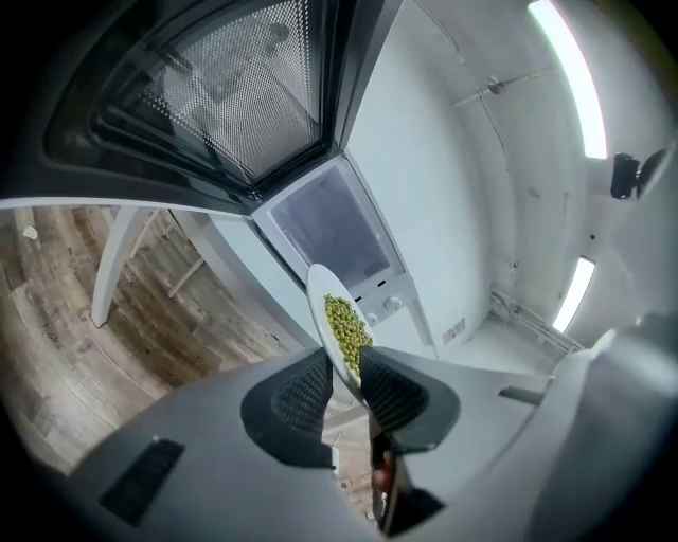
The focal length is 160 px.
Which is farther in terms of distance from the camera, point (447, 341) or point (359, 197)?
point (447, 341)

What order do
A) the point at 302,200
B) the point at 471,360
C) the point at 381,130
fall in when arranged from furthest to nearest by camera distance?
the point at 471,360, the point at 381,130, the point at 302,200

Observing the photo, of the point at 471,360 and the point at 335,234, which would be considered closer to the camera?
the point at 335,234

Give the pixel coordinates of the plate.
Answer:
(319, 290)

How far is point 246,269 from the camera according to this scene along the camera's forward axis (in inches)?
8.92

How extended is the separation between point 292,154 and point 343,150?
0.365 feet

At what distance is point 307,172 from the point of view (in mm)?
273

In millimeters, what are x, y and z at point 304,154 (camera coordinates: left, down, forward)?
(60, -195, 229)

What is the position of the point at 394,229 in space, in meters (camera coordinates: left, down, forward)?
(-0.550, -0.429, 1.566)

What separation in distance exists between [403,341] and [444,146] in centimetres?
277.2

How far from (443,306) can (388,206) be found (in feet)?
5.80

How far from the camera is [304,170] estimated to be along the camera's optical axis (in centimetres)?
26.4

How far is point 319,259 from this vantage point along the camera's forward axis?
38.9 centimetres

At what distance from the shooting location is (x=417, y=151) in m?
1.30

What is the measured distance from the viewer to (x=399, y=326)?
2.27 m

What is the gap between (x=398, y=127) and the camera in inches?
46.23

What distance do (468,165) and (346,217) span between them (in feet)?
7.32

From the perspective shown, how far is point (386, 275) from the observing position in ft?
1.38
